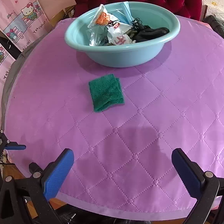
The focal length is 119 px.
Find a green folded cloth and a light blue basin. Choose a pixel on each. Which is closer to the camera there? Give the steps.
Green folded cloth: at (105, 93), depth ≈ 23.8 cm
Light blue basin: at (122, 56), depth ≈ 20.1 cm
Comparison: 20.1 < 23.8
Answer: light blue basin
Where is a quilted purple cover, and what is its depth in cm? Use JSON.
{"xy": [164, 116], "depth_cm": 21.5}
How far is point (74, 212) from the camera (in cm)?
17.7
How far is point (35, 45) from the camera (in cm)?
35.5
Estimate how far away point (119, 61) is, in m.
0.222
